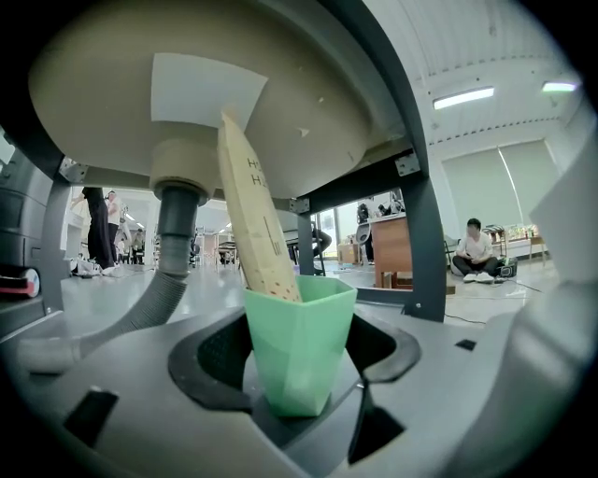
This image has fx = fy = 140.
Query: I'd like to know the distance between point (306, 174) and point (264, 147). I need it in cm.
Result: 8.7 centimetres
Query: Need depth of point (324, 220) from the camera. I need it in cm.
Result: 506.0 centimetres
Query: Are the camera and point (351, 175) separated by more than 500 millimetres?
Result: nope
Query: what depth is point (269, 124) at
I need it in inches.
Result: 4.3 inches
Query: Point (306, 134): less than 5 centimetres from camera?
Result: nope
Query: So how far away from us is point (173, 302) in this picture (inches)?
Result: 4.0 inches
